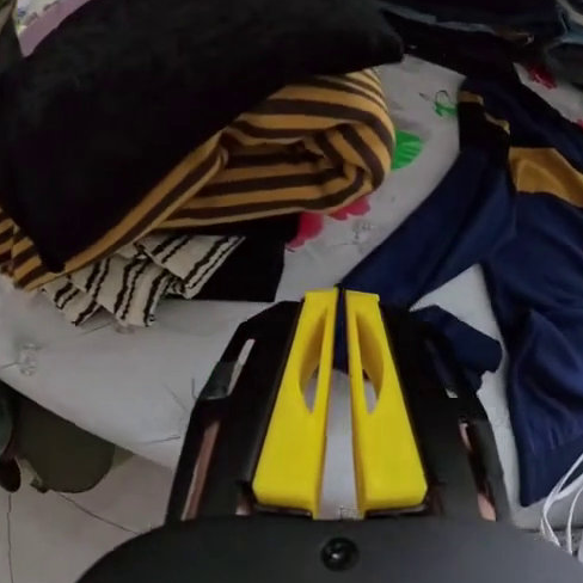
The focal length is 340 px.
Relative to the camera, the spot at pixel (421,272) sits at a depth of 0.29 m.
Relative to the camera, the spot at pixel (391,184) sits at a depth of 0.33 m.
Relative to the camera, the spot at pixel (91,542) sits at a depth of 0.90 m.
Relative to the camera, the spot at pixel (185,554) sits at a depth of 0.05 m.
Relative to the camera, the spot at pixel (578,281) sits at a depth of 0.31 m.
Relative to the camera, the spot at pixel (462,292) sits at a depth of 0.31 m.
